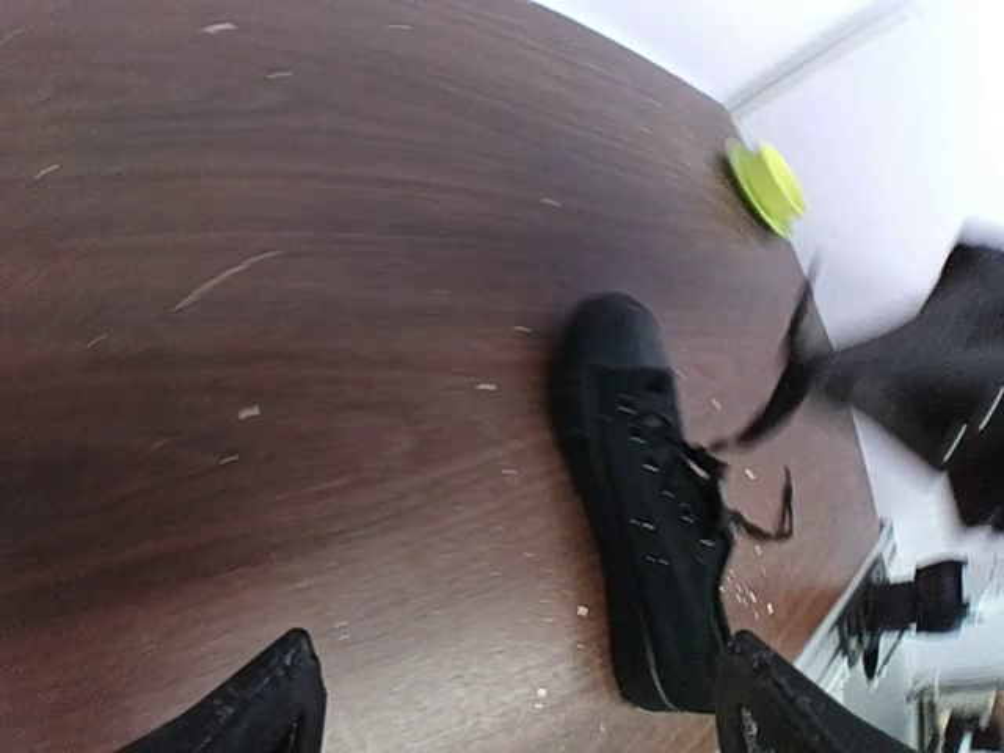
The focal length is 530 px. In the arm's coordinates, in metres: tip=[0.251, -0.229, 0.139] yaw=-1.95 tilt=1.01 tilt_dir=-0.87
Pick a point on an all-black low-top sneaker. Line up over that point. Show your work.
All-black low-top sneaker: pixel (647, 485)
Spot straight below the gripper: (327, 629)
Gap right in the image ≈ 0.143 m
Gap up in the image ≈ 0.074 m
Image right, in the arm's axes = (cos(yaw), sin(yaw)) = (cos(-1.95), sin(-1.95)) = (-0.370, -0.929)
Image up, in the arm's axes = (-sin(yaw), cos(yaw)) = (0.929, -0.370)
Move = gap right * image right + gap up * image up = 0.143 * (-0.370, -0.929) + 0.074 * (0.929, -0.370) = (0.016, -0.160) m
Goal = tip + move = (0.251, -0.229) + (0.016, -0.160) = (0.267, -0.389) m
Distance to move = sqrt(0.016^2 + (-0.160)^2) = 0.161 m
Already lined up (within 0.02 m)? 0.161 >= 0.02, so no
